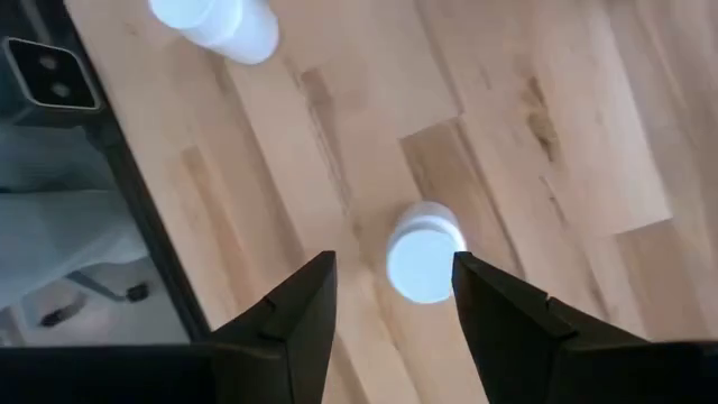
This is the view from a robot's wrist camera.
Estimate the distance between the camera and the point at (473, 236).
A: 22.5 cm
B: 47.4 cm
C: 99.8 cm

A

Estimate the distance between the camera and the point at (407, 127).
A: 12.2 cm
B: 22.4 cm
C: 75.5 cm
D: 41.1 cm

B

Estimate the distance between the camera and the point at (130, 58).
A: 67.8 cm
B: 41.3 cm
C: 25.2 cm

C

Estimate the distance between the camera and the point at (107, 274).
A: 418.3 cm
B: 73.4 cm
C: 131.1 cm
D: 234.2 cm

C

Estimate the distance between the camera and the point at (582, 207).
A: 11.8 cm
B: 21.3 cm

B

